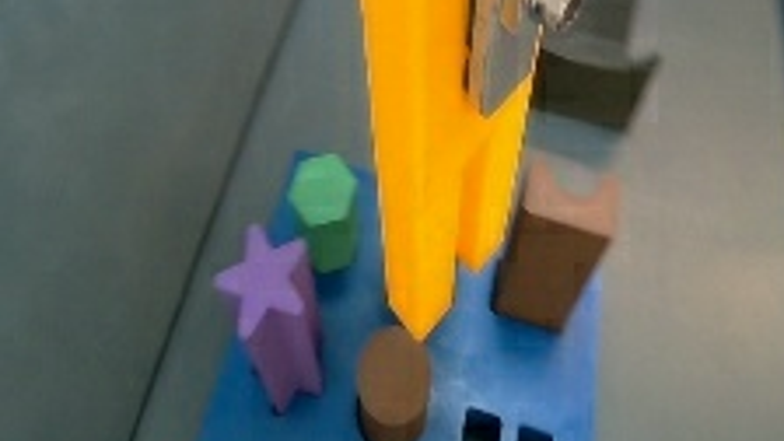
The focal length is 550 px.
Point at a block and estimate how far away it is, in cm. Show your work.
Pixel: (323, 194)
Edge pixels: (299, 213), (355, 213)
Apparent span = 355 − 299 = 56 px
Actual span ≈ 3.3 cm
Distance from the camera = focal length × actual span ÷ apparent span = 550 × 3.3 ÷ 56 = 32.4 cm
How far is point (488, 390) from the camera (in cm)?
34.3
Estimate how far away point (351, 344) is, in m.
0.351
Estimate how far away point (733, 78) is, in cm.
53.2
